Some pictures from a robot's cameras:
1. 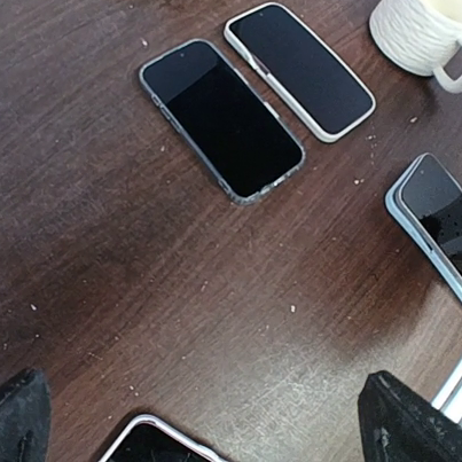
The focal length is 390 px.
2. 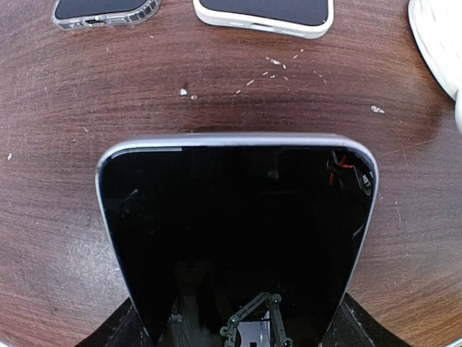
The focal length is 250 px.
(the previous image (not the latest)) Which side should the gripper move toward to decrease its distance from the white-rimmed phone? right
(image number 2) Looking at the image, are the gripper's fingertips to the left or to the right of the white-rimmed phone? left
